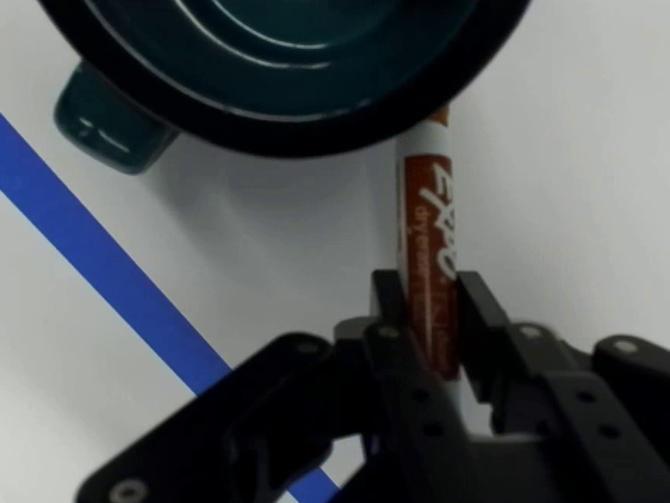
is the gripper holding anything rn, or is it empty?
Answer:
It's not empty, there's a marker between its fingers.
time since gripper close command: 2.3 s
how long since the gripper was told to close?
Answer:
2.3 s
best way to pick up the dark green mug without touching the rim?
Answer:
by its handle
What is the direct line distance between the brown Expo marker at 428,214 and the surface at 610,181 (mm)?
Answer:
Looks like 100 mm.
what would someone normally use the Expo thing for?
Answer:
writing on a whiteboard
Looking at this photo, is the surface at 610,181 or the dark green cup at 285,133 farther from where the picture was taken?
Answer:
My answer is the surface at 610,181.
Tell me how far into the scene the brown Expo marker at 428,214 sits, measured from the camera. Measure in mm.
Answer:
The camera is 161 mm from the brown Expo marker at 428,214.
